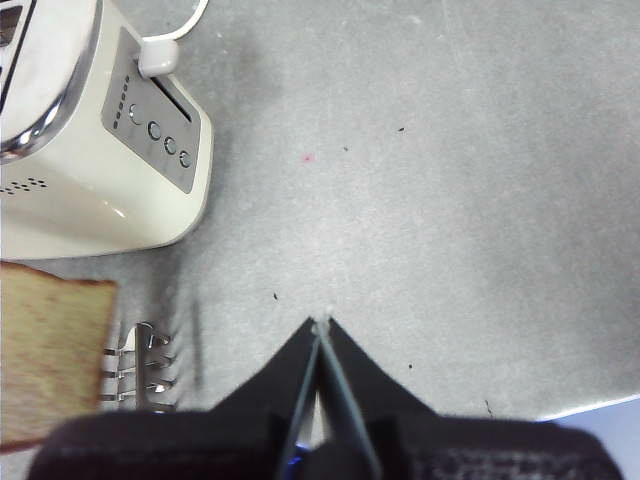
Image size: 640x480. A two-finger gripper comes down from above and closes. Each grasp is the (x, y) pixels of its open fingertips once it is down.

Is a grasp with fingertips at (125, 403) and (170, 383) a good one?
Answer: Yes

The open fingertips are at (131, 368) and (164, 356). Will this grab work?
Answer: Yes

